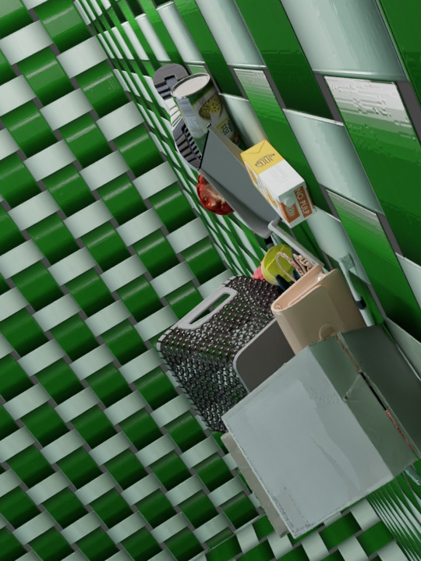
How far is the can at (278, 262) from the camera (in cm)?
129.2
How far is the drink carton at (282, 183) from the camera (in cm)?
94.8
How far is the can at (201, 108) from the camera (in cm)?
111.4
